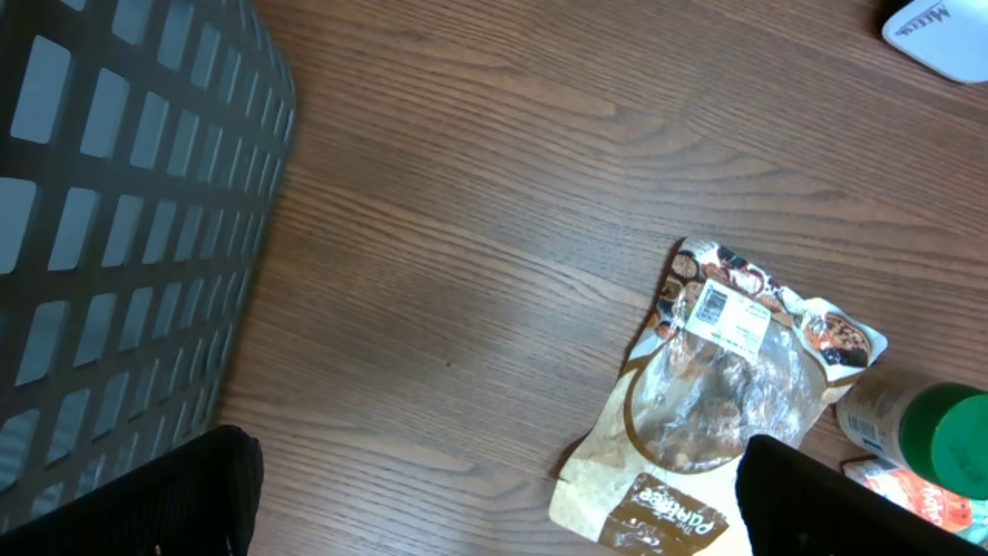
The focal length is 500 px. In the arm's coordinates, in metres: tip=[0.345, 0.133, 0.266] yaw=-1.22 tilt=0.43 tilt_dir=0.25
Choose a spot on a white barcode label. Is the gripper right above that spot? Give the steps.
White barcode label: pixel (726, 311)
Spot straight below the gripper: (477, 314)
Gap right in the image ≈ 0.172 m
Gap up in the image ≈ 0.005 m
Image right, in the arm's axes = (cos(yaw), sin(yaw)) = (cos(-1.22), sin(-1.22)) = (0.344, -0.939)
Image up, in the arm's axes = (-sin(yaw), cos(yaw)) = (0.939, 0.344)
Move = gap right × image right + gap up × image up = 0.172 × (0.344, -0.939) + 0.005 × (0.939, 0.344) = (0.064, -0.160) m
Goal = tip + move = (0.345, 0.133) + (0.064, -0.160) = (0.409, -0.027) m
Distance to move = √(0.064² + (-0.160)²) = 0.172 m
Lined up (within 0.02 m)? 0.172 ≥ 0.02, so no
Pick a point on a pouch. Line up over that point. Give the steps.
Pouch: pixel (726, 388)
Spot straight below the gripper: (477, 314)
Gap right in the image ≈ 0.171 m
Gap up in the image ≈ -0.048 m
Image right, in the arm's axes = (cos(yaw), sin(yaw)) = (cos(-1.22), sin(-1.22)) = (0.344, -0.939)
Image up, in the arm's axes = (-sin(yaw), cos(yaw)) = (0.939, 0.344)
Move = gap right × image right + gap up × image up = 0.171 × (0.344, -0.939) + (-0.048) × (0.939, 0.344) = (0.014, -0.177) m
Goal = tip + move = (0.345, 0.133) + (0.014, -0.177) = (0.359, -0.044) m
Distance to move = √(0.014² + (-0.177)²) = 0.178 m
Lined up to begin with (within 0.02 m)? 0.178 ≥ 0.02, so no
